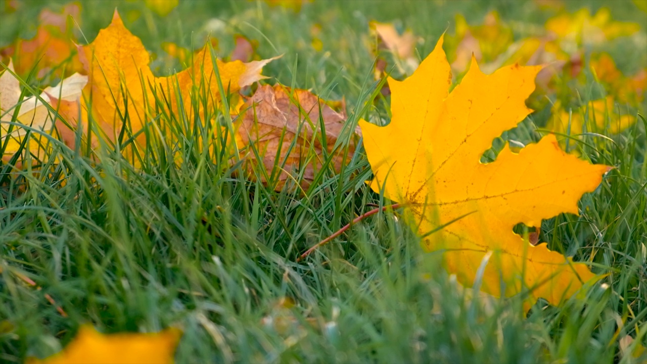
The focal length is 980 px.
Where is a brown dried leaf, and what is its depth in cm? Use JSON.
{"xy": [289, 135], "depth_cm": 51.8}
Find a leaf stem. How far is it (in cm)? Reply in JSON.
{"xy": [347, 228], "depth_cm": 46.4}
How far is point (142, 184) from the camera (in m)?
0.446
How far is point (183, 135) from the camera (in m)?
0.483
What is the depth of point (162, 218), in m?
0.437
